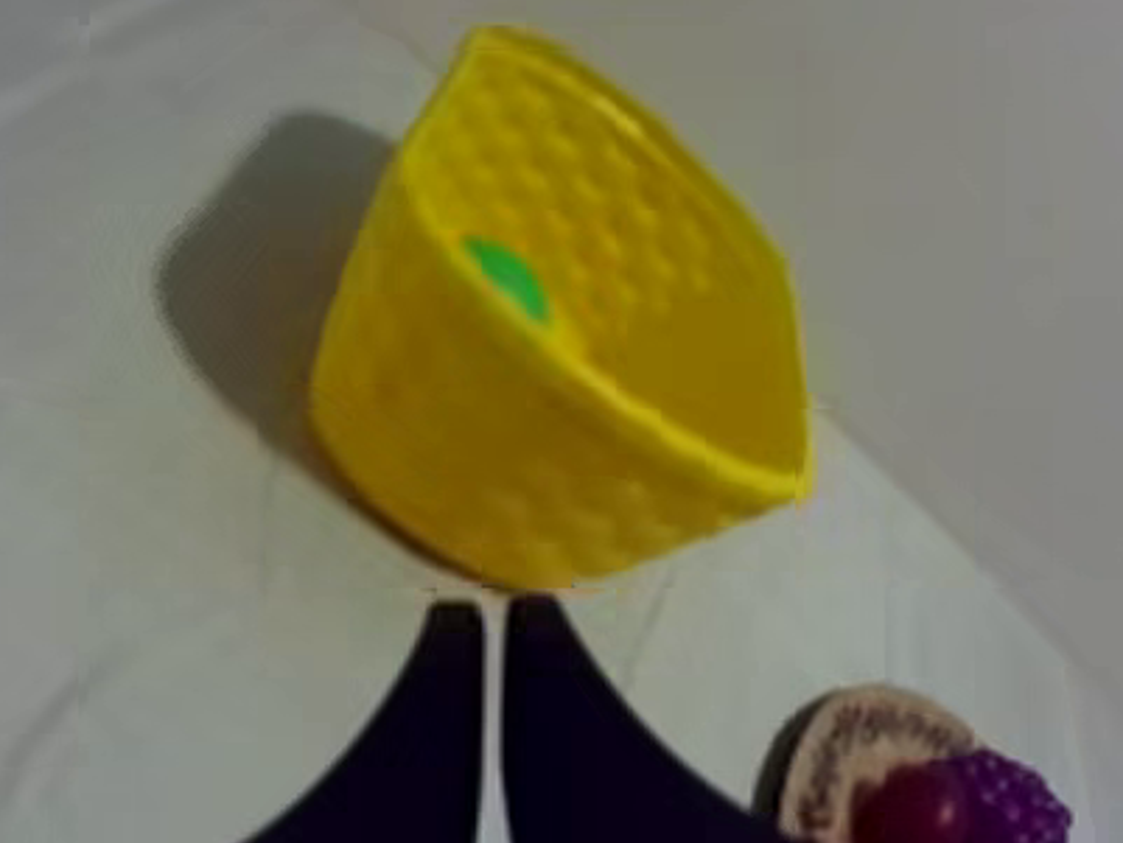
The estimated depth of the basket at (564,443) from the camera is 342 mm.
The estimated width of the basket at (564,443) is 175 mm.
